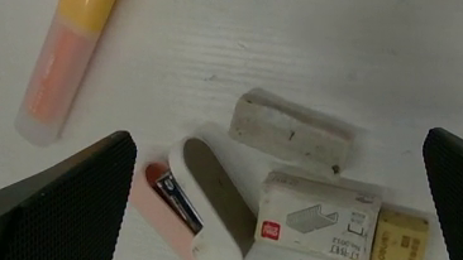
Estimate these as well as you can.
- If columns are counted from the image's right edge, is the tan eraser at (399, 246)'s column number minus the grey-white eraser at (292, 131)'s positive or negative? Return JSON.
- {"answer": "negative"}
- Which has fewer pixel columns between it and the image's left edge: the tan eraser at (399, 246) or the pink-and-white stapler at (190, 205)? Return JSON.
- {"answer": "the pink-and-white stapler"}
- Rotating the picture 90 degrees counterclockwise, which would sit farther left, the pink-and-white stapler at (190, 205) or the tan eraser at (399, 246)? Return JSON.
- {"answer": "the pink-and-white stapler"}
- Wiping the photo from its right edge toward its left edge, which gets reached sooner, the grey-white eraser at (292, 131) or the pink-and-white stapler at (190, 205)? Return JSON.
- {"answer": "the grey-white eraser"}
